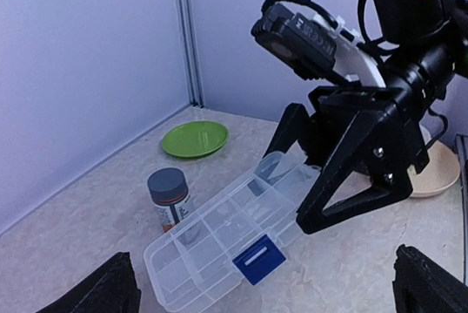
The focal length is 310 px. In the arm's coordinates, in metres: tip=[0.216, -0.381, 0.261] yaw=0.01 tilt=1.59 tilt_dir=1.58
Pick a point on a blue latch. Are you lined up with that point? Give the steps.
Blue latch: pixel (258, 261)
Going straight down, the gripper lands: below the image
Gap right in the image ~ -0.007 m
Gap up in the image ~ 0.046 m
Image right, in the arm's axes = (cos(yaw), sin(yaw)) = (cos(0.01), sin(0.01)) = (1.000, 0.010)
Image up, in the arm's axes = (-sin(yaw), cos(yaw)) = (-0.010, 1.000)
Move = gap right * image right + gap up * image up = -0.007 * (1.000, 0.010) + 0.046 * (-0.010, 1.000) = (-0.007, 0.046) m
Goal = tip + move = (0.216, -0.381) + (-0.007, 0.046) = (0.209, -0.335) m
Distance to move = sqrt((-0.007)**2 + 0.046**2) = 0.047 m
Lined up (within 0.02 m)? 0.047 >= 0.02, so no
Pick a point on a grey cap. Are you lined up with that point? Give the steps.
Grey cap: pixel (168, 187)
Going straight down, the gripper lands: below the image
Gap right in the image ~ -0.131 m
Gap up in the image ~ 0.236 m
Image right, in the arm's axes = (cos(yaw), sin(yaw)) = (cos(0.01), sin(0.01)) = (1.000, 0.010)
Image up, in the arm's axes = (-sin(yaw), cos(yaw)) = (-0.010, 1.000)
Move = gap right * image right + gap up * image up = -0.131 * (1.000, 0.010) + 0.236 * (-0.010, 1.000) = (-0.133, 0.235) m
Goal = tip + move = (0.216, -0.381) + (-0.133, 0.235) = (0.083, -0.146) m
Distance to move = sqrt((-0.133)**2 + 0.235**2) = 0.270 m
Lined up (within 0.02 m)? 0.270 >= 0.02, so no
